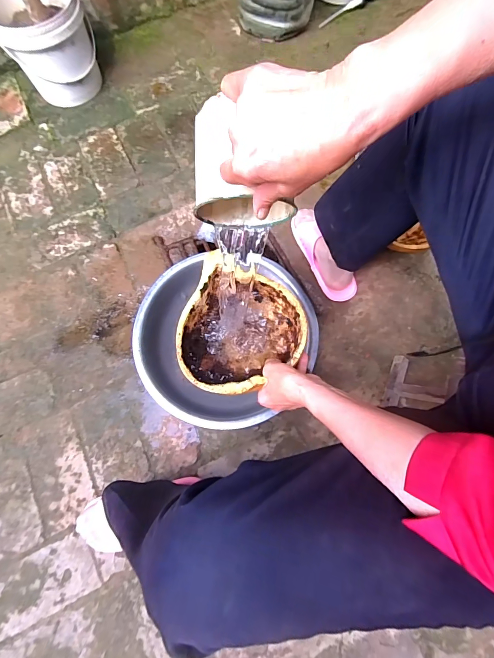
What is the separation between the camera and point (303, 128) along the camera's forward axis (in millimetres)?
234

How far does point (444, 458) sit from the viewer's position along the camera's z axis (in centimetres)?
28.6

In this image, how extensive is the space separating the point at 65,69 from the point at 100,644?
1240 mm

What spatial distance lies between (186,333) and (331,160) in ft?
1.246

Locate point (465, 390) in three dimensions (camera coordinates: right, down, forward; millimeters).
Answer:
(249, 70, 386)

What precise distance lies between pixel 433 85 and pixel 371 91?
0.124 feet

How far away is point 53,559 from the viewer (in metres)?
0.605

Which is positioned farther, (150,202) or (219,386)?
(150,202)

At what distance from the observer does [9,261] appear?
2.611 ft

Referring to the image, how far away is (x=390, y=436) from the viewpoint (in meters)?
0.332

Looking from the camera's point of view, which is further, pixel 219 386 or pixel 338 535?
pixel 219 386

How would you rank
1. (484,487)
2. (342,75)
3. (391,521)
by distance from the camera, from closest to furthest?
(342,75)
(484,487)
(391,521)

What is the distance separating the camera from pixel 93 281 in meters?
0.786

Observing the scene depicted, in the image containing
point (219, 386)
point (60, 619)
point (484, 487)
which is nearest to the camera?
point (484, 487)

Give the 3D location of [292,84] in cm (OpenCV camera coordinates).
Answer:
(3.2, -17.3, 23.2)

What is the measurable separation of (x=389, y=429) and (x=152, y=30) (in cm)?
128.7

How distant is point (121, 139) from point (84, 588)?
1.032 meters

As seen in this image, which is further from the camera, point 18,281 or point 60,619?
point 18,281

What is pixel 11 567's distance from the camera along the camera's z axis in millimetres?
597

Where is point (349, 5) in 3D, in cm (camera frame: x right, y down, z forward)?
(31.0, -98.5, 100.5)

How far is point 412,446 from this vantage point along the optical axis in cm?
31.4

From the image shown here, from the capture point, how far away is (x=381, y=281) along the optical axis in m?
0.783
